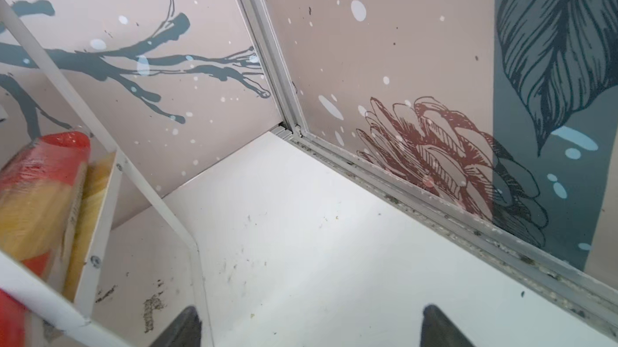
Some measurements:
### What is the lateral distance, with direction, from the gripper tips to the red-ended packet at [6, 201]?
8.0 inches to the left.

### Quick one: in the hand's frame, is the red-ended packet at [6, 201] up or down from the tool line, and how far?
1.2 inches down.

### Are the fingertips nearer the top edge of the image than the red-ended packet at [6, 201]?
No.

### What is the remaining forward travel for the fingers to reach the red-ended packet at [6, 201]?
4.1 inches.

